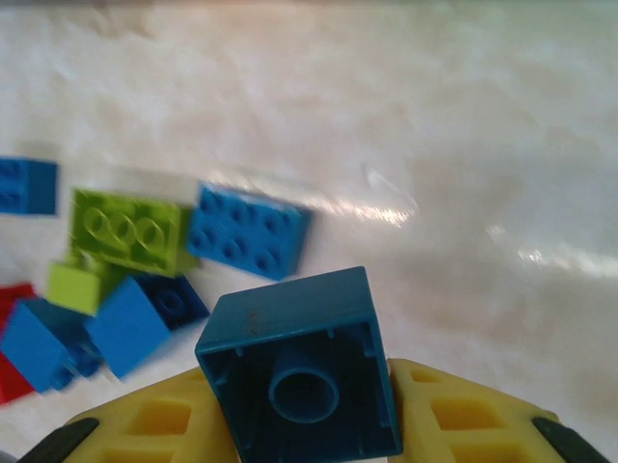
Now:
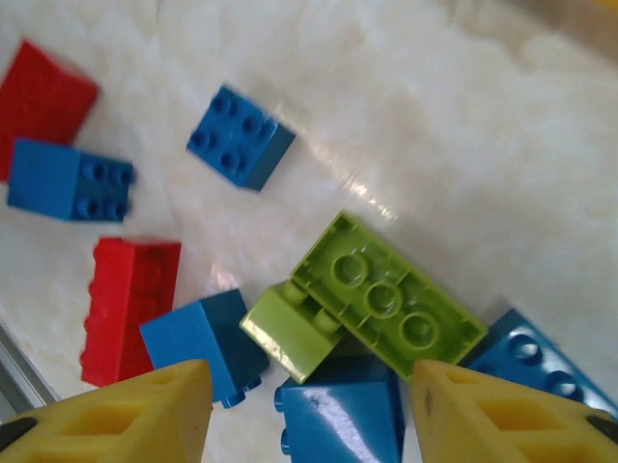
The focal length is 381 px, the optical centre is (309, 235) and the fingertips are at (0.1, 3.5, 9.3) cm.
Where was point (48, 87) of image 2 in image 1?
out of view
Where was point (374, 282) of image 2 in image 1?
[115, 221]
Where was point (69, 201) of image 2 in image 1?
out of view
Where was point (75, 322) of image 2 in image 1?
out of view
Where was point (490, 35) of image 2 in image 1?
[125, 30]
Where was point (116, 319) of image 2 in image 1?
out of view
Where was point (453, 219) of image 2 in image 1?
[164, 154]
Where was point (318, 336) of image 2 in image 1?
[91, 277]
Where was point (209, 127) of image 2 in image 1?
out of view
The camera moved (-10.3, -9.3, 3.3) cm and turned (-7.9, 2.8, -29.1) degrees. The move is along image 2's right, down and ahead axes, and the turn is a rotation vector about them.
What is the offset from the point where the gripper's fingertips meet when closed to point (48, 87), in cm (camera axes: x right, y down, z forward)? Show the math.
Same point in image 1: out of view, so can't triangulate
Estimated depth ≈ 17.6 cm
Right of the camera ≈ -12.2 cm
Down from the camera ≈ -7.0 cm
Offset = (right, down, depth) - fingertips = (-12.2, -7.0, 17.6) - (0.1, 3.5, 9.3) = (-12.3, -10.5, 8.3) cm
Between the fingers? no
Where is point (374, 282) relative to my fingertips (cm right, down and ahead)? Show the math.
Same point in image 1: (115, 221)
Lens distortion: small
Without the rotation = (115, 221) rotated by (7.9, -2.8, 29.1) degrees = (132, 65)
Shift in x = 132 - 374 = -242 px
Pixels from centre = 132 - 309 = -177 px
Depth = (focal length × move right - pixels from centre × move ahead) / shift = (381 × (-10.3) - (-177) × 3.3) / (-242) = (-3924.3 - (-584.1)) / (-242) = -3340.2 / (-242) = 13.8 cm
Right of the camera = (x - centre x) × depth / focal length = (374 - 309) × 13.8 / 381 = 2.4 cm
Down from the camera = (y - centre y) × depth / focal length = (282 - 235) × 13.8 / 381 = 1.7 cm
Offset = (right, down, depth) - fingertips = (2.4, 1.7, 13.8) - (0.1, 3.5, 9.3) = (2.3, -1.8, 4.5) cm
Between the fingers? no
